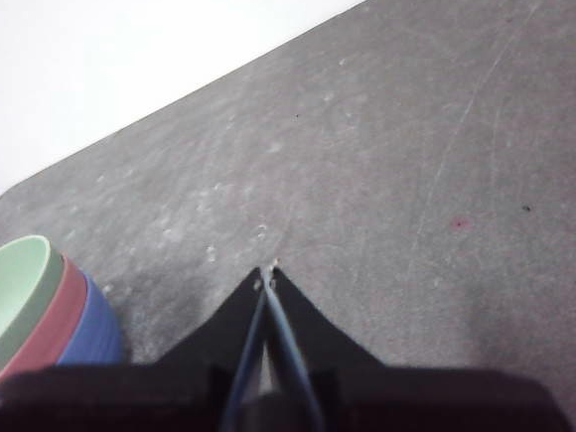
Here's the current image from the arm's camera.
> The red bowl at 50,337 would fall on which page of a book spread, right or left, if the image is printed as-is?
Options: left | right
left
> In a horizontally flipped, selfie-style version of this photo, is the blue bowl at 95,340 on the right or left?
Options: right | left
right
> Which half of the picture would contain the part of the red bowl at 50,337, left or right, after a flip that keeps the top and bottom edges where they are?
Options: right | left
right
